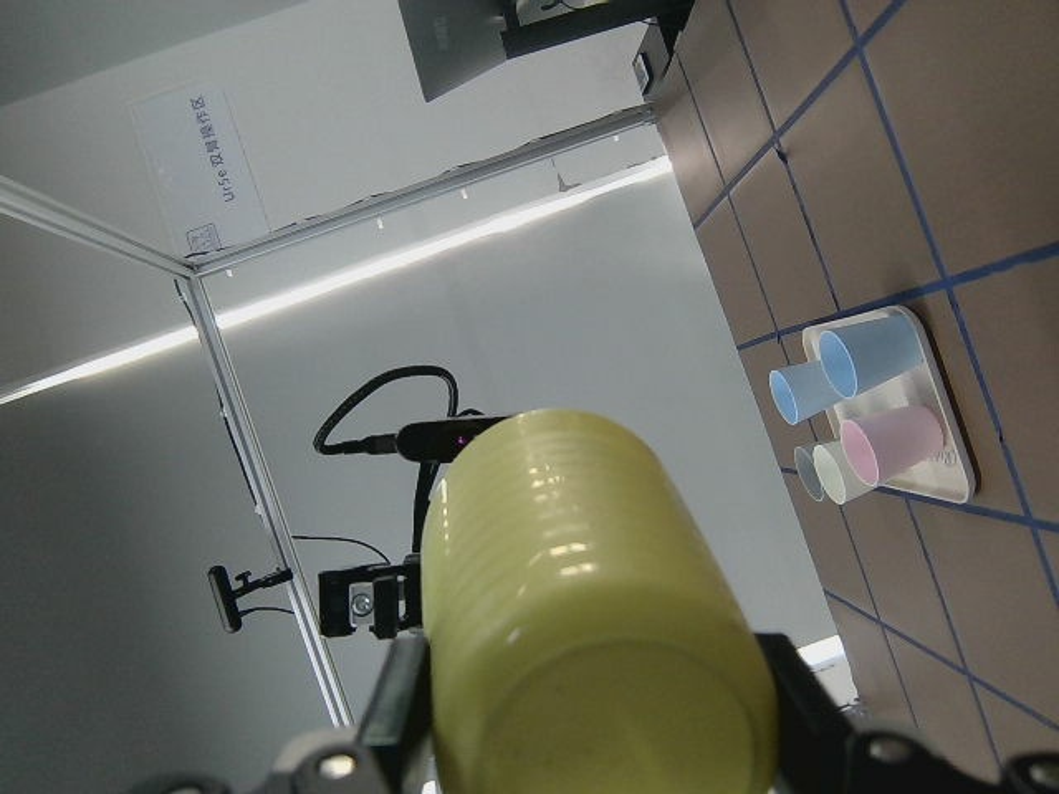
<question>Can I get the width of the cup @ (866, 354)?
A) 4.1 centimetres
B) 10.3 centimetres
C) 2.6 centimetres
D) 6.5 centimetres</question>
<answer>D)</answer>
<question>Depth of the cup @ (866, 354) from the viewer?
A) 155.2 centimetres
B) 78.4 centimetres</question>
<answer>B)</answer>
